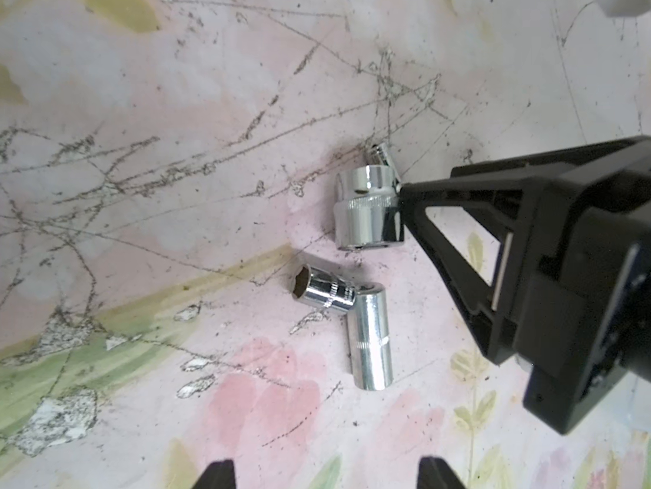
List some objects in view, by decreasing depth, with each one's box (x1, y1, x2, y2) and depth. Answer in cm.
1. silver metal socket: [365, 141, 401, 187], 19.8 cm
2. silver metal socket: [347, 283, 393, 391], 18.6 cm
3. silver metal socket: [334, 164, 404, 250], 17.5 cm
4. silver metal socket: [292, 265, 357, 313], 17.3 cm

